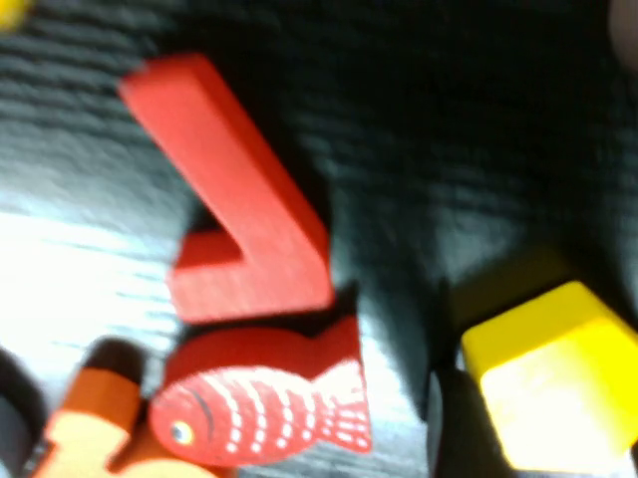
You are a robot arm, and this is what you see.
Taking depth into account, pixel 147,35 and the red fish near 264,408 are 64mm apart.
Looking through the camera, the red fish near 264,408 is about 107mm away.
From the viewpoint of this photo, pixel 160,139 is 83mm away.
